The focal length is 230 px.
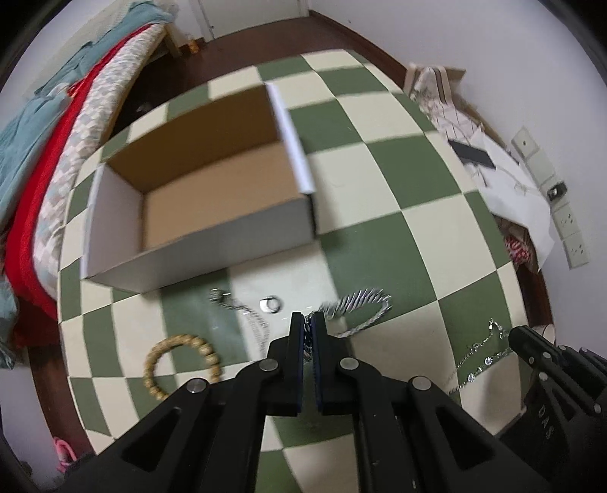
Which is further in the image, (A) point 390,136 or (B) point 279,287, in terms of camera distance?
(A) point 390,136

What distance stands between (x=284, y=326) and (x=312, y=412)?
0.224 ft

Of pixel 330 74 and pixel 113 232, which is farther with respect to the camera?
pixel 330 74

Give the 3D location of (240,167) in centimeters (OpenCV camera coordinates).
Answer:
(-6.0, -8.4, 20.0)

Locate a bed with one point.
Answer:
(57, 152)

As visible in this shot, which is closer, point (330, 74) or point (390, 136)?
point (390, 136)

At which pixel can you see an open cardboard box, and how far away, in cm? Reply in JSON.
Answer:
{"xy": [213, 190], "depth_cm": 19.6}

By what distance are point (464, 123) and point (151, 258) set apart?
79.7cm

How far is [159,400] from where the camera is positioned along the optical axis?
5.84 inches

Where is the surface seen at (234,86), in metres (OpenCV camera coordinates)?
(-0.098, -0.234, 0.246)

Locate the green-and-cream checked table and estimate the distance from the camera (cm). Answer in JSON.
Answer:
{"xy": [379, 178], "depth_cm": 18.7}

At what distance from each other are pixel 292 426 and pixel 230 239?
0.462ft

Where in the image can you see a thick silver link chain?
(364,300)

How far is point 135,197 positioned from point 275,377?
23.3cm

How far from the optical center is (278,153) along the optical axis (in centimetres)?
20.1

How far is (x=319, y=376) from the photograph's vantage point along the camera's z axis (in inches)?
2.77

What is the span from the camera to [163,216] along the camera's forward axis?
194 mm

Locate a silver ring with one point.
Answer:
[271,303]

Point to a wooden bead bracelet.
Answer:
(178,360)

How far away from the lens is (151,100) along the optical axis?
96.0 cm

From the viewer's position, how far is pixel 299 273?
17.1 cm

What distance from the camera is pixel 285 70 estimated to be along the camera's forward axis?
9.74 inches

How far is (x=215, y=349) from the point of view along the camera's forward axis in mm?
160
